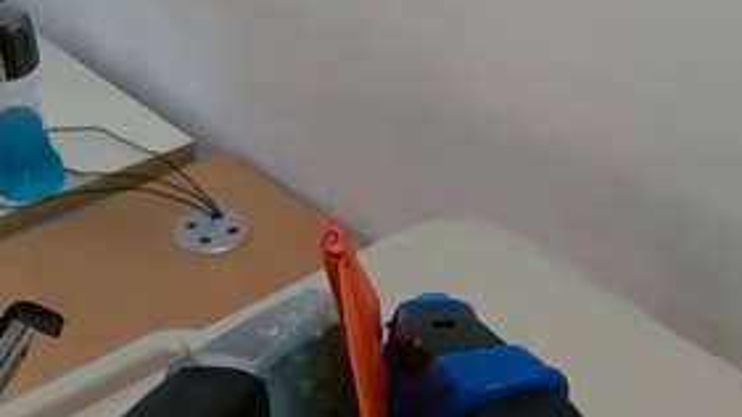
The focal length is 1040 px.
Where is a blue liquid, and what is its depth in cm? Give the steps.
Location: (27, 170)
Edge pixels: (23, 108), (29, 203)
Apparent size = √((29 - 23)² + (203 - 108)²) = 95 px
Physical size ≈ 9.5 cm
Distance from the camera = focal length × physical size / apparent size = 1040 × 9.5 / 95 = 104.0 cm
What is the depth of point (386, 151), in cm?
95.4
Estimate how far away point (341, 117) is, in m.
0.980
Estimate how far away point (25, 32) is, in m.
0.954
